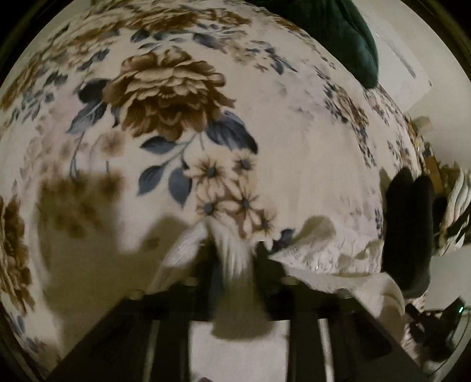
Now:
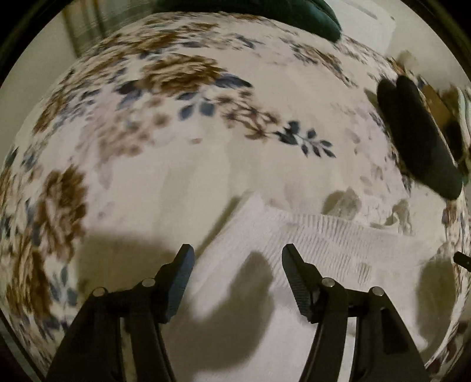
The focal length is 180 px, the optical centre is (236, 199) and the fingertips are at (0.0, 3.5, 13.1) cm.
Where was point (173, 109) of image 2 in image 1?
[133, 168]
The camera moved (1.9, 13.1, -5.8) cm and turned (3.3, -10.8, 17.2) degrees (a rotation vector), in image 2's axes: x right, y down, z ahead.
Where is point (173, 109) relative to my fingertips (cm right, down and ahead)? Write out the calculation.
Same point in image 1: (133, 168)
Lens distortion: too large to triangulate
Depth by eye ≈ 22.0 cm
Right of the camera ≈ -8.9 cm
Down from the camera ≈ -12.7 cm
Offset = (right, down, depth) - fingertips = (-8.9, -12.7, 22.0) - (0.0, 3.5, 13.1) = (-8.9, -16.2, 8.9) cm
Would closing now pinch that exact spot? no
